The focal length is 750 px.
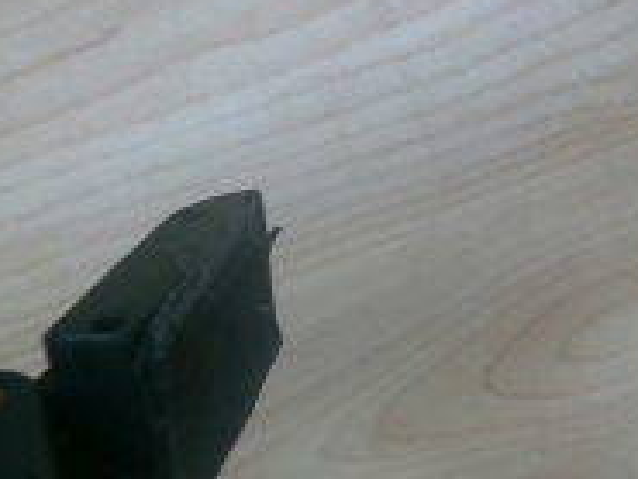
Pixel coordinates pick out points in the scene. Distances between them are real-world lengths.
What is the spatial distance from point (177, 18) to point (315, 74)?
0.138 ft

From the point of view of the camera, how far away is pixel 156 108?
21.8cm

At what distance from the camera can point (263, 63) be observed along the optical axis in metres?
0.214

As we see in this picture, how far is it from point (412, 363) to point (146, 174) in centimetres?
8.8

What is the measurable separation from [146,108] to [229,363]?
0.137m

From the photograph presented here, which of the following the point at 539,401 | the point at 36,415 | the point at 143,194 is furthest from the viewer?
the point at 143,194

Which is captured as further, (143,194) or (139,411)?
(143,194)

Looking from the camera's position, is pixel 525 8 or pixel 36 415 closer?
pixel 36 415

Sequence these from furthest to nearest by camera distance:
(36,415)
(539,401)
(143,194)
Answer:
(143,194)
(539,401)
(36,415)

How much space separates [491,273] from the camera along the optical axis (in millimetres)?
191

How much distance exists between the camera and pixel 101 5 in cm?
22.6

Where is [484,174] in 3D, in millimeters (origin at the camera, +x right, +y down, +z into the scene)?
(44, -17, 196)

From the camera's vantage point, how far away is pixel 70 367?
79 mm

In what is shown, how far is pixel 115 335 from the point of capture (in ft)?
0.254

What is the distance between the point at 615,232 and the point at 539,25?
6.1 cm

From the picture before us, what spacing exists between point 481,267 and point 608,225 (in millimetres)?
35

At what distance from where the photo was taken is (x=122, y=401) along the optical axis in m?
0.079

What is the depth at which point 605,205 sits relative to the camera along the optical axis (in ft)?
0.614

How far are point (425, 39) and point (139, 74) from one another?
0.079 metres

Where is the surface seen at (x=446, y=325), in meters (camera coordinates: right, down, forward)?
(0.033, 0.022, 0.192)

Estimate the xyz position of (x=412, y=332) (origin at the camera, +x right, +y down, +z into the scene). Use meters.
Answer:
(0.025, 0.024, 0.193)

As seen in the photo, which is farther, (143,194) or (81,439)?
(143,194)

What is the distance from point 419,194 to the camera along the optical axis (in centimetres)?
19.9
